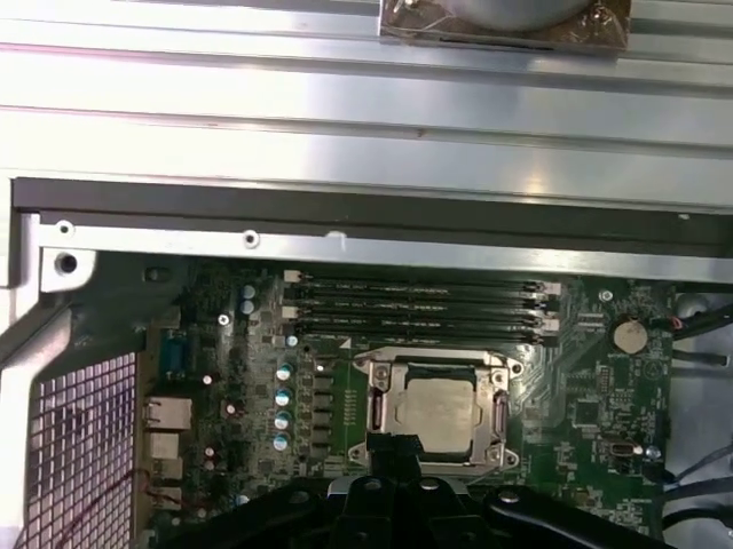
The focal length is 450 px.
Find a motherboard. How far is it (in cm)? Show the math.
Position in the image: (525, 380)
Edges: (147, 396), (666, 418)
Size in pixels = sqrt((666 - 147)^2 + (418 - 396)^2) = 519 px
True size ≈ 30.4 cm
Distance from the camera = focal length * true size / size in pixels = 450 * 30.4 / 519 = 26.4 cm
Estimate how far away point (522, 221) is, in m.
0.122
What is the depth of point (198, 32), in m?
0.293
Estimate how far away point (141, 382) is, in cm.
23.9
